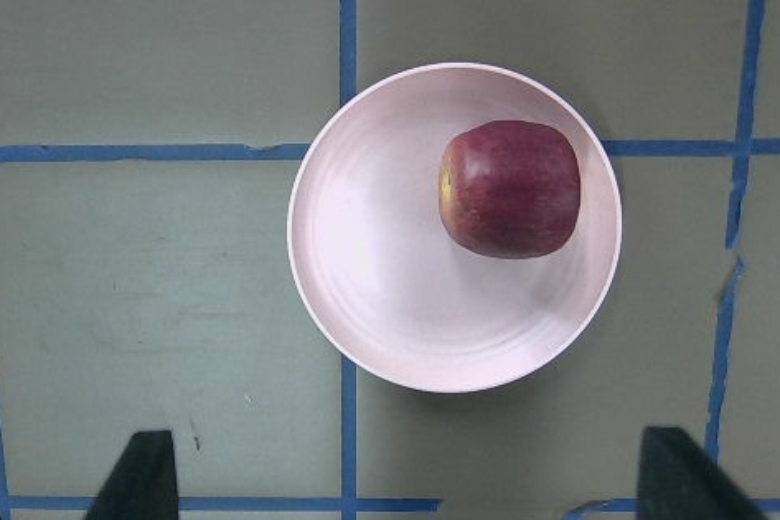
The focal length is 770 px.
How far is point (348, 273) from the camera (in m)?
0.479
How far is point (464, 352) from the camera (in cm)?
48.4
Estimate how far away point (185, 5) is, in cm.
45.9
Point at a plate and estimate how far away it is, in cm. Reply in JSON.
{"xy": [437, 317], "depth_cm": 48.5}
